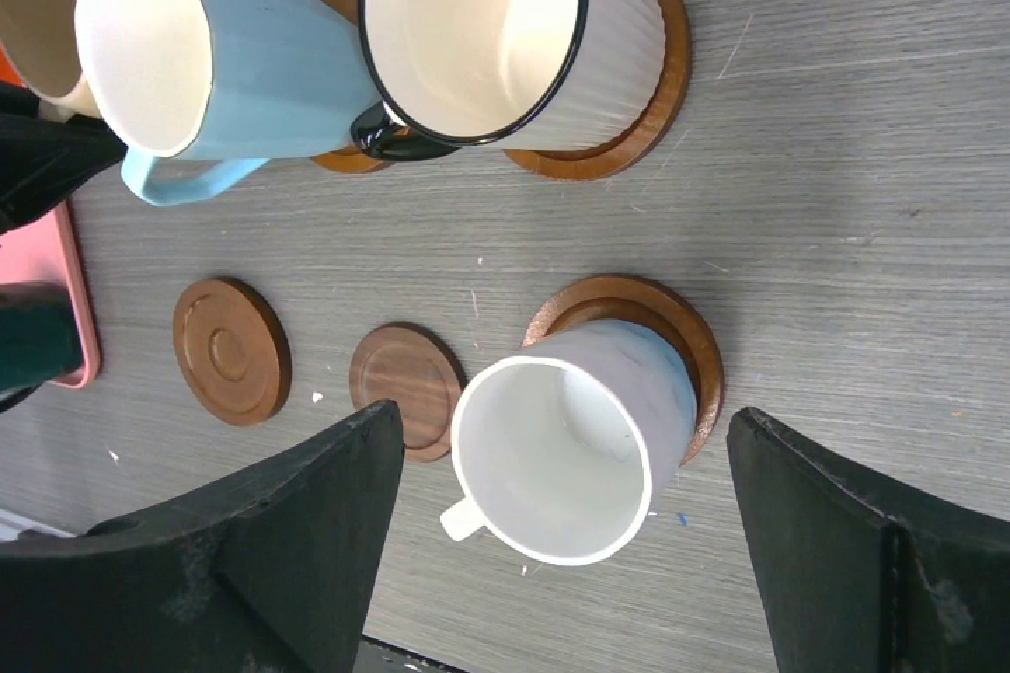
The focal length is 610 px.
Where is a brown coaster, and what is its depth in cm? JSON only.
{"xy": [230, 337], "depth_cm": 43.1}
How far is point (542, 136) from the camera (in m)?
0.223
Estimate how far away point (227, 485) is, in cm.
9.3
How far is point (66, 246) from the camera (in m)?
0.483
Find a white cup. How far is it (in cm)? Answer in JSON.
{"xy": [573, 421], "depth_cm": 32.5}
